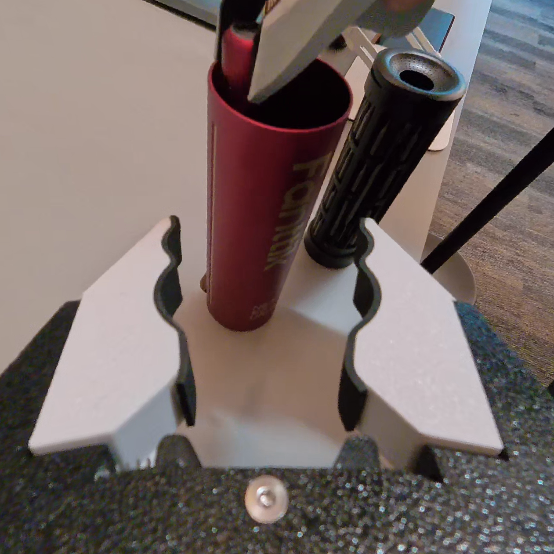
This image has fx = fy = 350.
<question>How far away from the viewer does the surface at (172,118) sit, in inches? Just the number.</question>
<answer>16.1</answer>
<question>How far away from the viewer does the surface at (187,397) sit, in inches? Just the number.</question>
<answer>2.9</answer>
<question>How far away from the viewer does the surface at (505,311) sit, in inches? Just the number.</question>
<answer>49.7</answer>
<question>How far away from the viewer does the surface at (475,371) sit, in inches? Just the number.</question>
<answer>3.0</answer>
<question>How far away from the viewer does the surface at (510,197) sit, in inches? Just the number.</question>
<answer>33.0</answer>
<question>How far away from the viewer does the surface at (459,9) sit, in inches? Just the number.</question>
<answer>29.0</answer>
